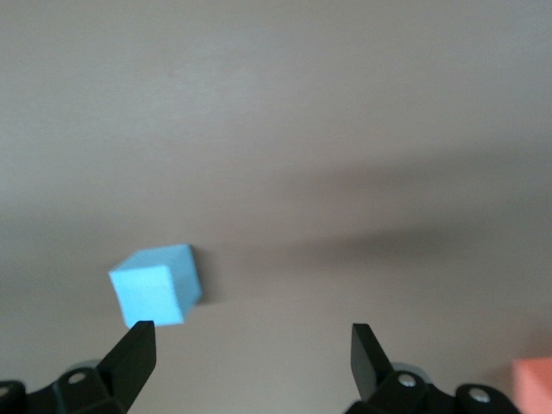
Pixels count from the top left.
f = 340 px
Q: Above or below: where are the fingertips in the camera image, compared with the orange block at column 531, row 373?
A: above
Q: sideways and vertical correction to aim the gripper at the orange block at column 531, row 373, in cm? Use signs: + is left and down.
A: -27.9, 13.4
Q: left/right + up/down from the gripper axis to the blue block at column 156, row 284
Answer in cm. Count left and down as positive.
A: 10.3, 2.9
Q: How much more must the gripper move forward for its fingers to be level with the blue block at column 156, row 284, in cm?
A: 15.0
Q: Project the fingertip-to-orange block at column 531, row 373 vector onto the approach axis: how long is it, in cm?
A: 16.8
